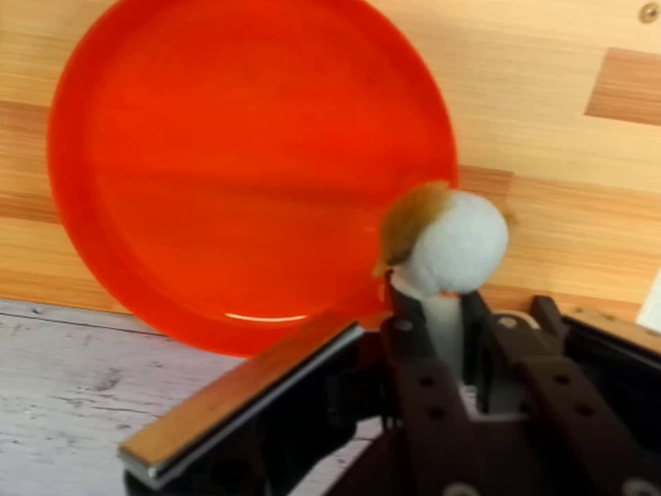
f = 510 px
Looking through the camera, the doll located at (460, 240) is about 13.6cm away.
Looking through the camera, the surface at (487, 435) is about 8.9cm away.
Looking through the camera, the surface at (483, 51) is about 22.3cm away.
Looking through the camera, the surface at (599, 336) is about 11.6cm away.
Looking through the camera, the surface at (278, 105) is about 23.8cm away.
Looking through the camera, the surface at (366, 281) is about 27.0cm away.
